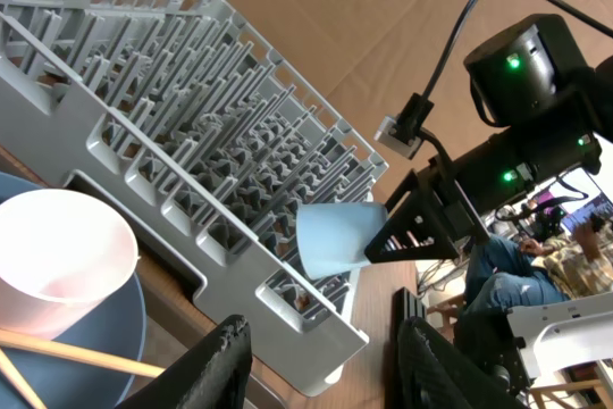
In a left-right flipped copy of this image, is the cup to the right or left of the gripper?
right
To keep clear of the cup, should the operator jog the gripper to the right or left, as seen in the camera image?
right
